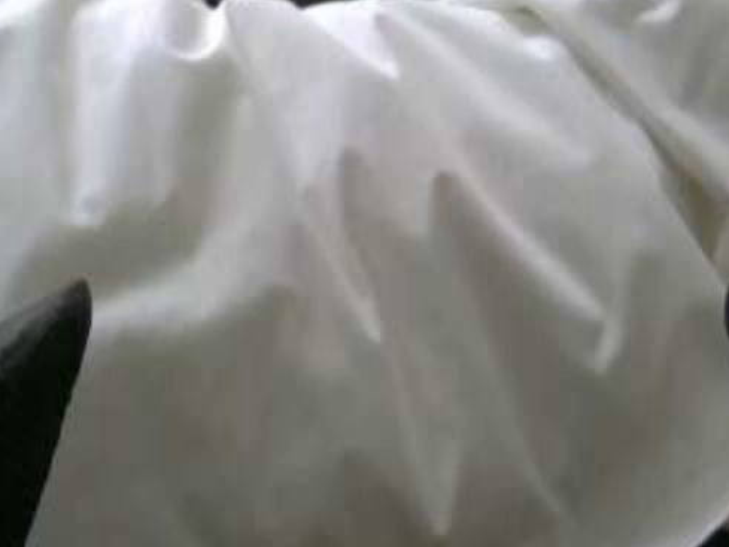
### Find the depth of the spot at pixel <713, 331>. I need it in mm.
Looks like 339 mm.

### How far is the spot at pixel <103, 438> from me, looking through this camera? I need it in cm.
About 24.6 cm from the camera.

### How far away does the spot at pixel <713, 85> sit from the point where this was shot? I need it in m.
Approximately 0.344 m.

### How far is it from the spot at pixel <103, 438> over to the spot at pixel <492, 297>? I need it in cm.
Estimated: 16.3 cm.

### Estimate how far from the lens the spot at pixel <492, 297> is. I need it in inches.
Roughly 12.4 in.

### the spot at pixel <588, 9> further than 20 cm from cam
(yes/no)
yes

